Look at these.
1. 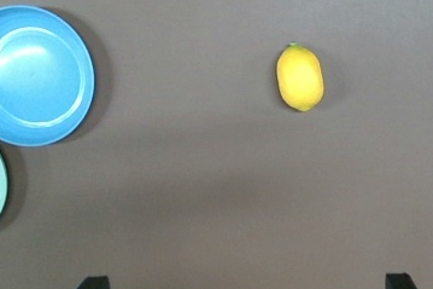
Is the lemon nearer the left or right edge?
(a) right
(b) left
(a) right
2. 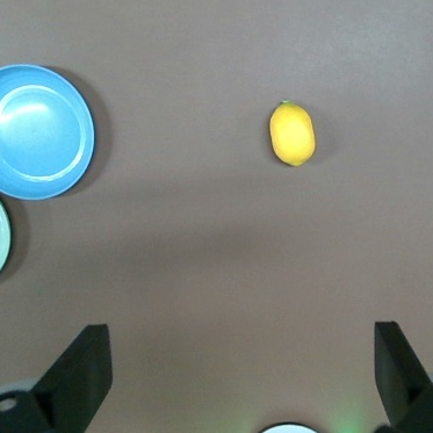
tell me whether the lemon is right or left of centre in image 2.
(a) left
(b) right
(b) right
